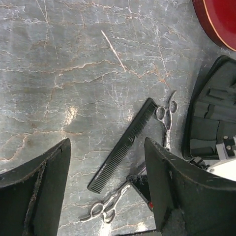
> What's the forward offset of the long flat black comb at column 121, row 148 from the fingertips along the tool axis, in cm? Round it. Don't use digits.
Nine centimetres
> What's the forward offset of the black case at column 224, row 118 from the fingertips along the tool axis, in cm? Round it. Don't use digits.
Twenty centimetres
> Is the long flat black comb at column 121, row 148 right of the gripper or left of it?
Right
